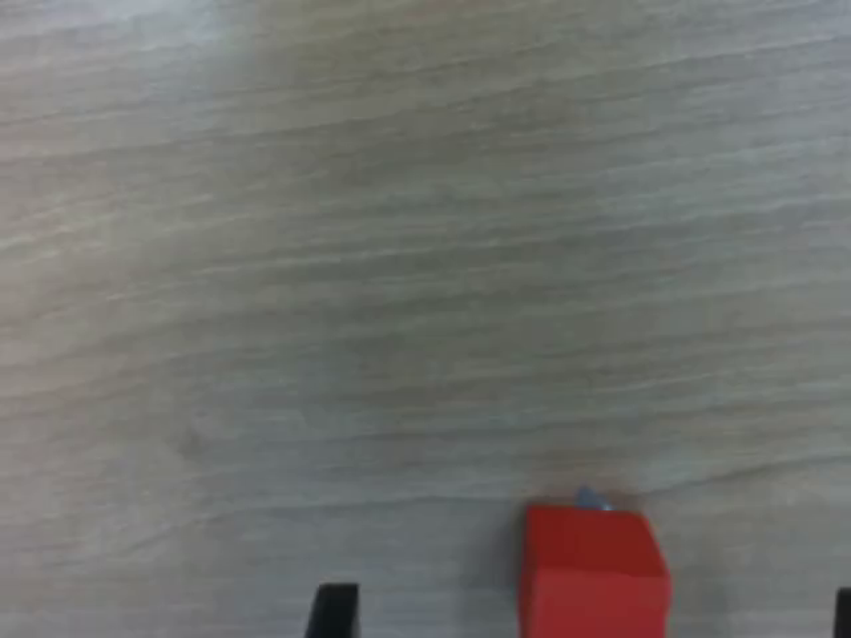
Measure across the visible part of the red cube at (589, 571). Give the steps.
True size ≈ 2.8 cm
Endpoints: (523, 571), (668, 571)
Size in pixels = 668 - 523 = 145 px
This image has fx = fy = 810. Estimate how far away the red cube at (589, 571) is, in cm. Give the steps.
Depth = focal length * true size / size in pixels = 810 * 2.8 / 145 = 15.6 cm
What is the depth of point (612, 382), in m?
0.169
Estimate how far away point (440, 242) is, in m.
0.165
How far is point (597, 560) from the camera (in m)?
0.156
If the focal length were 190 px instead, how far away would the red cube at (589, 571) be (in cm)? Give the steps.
Depth = focal length * true size / size in pixels = 190 * 2.8 / 145 = 3.7 cm
